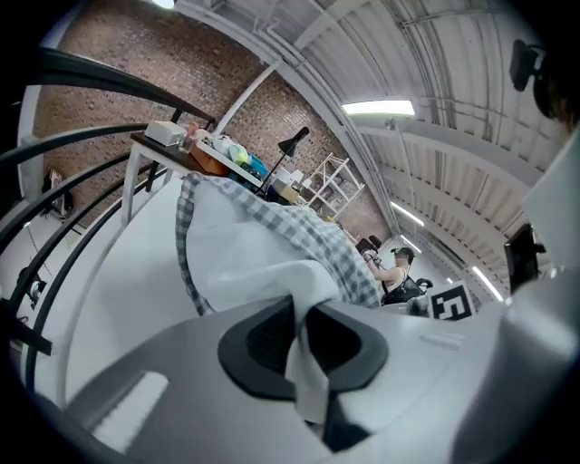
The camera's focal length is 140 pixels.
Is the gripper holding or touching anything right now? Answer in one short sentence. Yes, it is gripping a piece of fabric between its dark fingertips.
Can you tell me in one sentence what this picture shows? A fisheye view from a gripper handling cloth over a white surface, in a workshop-like room with a brick wall, a cluttered table and a person in the background.
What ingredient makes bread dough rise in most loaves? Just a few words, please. Yeast
How much farther from the viewer is pixel (323, 209) than pixel (319, 121)? Give it in centimetres. Number only. 144
Could you work out the distance between the spot at (393, 272) and pixel (384, 193)? Give it in centimetres. Number only. 362
In this picture, how far from the camera is the spot at (393, 272)? Give it in centimetres. Number only. 126
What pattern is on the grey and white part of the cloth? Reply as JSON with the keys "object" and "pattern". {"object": "cloth", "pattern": "checked"}
